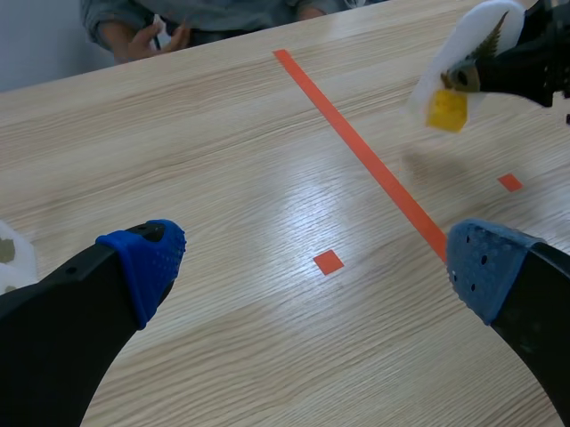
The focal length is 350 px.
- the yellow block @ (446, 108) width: 35 millimeters
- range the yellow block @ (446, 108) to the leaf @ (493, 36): 66 millimeters
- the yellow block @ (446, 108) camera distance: 330 millimeters
